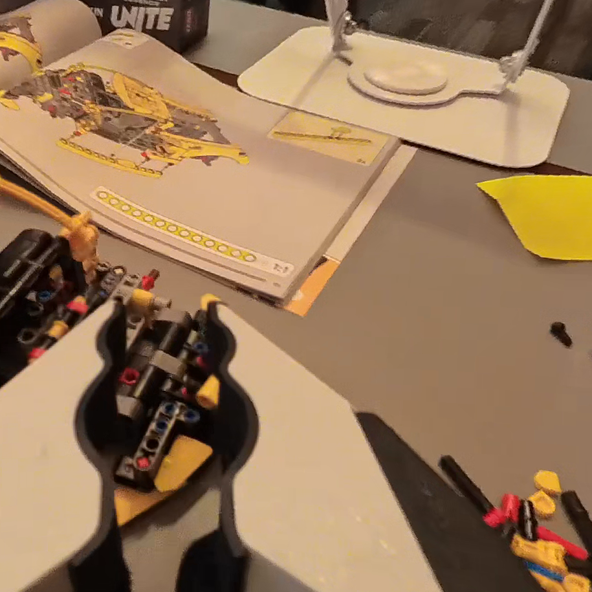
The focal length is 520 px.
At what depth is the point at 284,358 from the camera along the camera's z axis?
0.366 ft

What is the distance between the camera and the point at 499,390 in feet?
0.816

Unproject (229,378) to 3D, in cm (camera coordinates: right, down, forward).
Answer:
(-1.4, 1.7, 10.3)

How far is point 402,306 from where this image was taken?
0.279m

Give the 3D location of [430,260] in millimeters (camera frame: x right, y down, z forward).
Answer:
(68, -15, 310)

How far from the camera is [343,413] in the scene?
97 millimetres

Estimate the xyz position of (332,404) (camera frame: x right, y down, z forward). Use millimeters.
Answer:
(6, 21, 99)

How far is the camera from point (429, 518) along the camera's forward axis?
0.254 ft

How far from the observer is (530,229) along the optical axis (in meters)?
0.344

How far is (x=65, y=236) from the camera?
211mm

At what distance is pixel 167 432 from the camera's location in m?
0.173

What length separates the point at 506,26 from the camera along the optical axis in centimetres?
278.3
